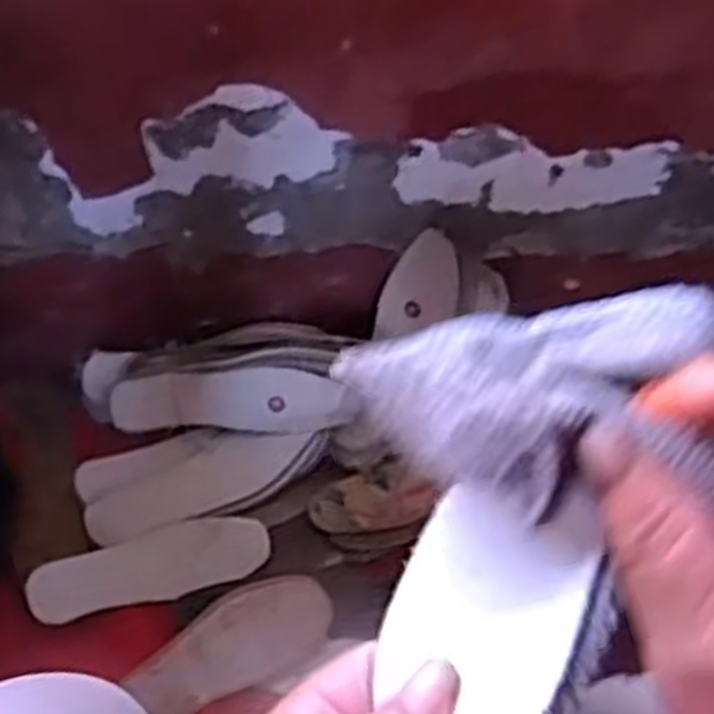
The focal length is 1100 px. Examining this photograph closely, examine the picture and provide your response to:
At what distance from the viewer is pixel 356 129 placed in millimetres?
898

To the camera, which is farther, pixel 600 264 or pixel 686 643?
pixel 600 264

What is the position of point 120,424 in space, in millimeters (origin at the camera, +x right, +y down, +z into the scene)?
(-214, 60, 986)

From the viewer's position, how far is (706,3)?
0.871 metres

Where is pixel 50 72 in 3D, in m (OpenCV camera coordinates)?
(-0.218, -0.199, 0.800)

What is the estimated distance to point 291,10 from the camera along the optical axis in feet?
2.616

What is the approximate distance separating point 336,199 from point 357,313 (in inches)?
5.30

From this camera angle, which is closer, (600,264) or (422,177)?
(422,177)

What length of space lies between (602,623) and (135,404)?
77.2cm

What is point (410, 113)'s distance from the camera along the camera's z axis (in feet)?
2.936

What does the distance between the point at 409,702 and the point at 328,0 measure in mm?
611

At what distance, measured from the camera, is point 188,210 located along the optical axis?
92.4 centimetres

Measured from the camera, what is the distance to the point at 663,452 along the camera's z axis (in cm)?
24.6

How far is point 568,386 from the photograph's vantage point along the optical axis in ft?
0.845

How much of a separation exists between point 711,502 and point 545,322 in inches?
2.81

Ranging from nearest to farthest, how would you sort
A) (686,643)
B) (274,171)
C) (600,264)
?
(686,643), (274,171), (600,264)

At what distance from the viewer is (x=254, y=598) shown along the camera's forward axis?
90.5 centimetres

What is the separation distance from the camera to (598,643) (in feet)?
0.836

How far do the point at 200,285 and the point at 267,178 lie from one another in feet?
0.435

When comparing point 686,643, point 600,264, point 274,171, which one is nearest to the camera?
point 686,643

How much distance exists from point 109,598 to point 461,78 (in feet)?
1.619

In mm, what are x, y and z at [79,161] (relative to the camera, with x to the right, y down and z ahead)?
(-215, -149, 864)

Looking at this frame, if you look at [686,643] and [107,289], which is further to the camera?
[107,289]
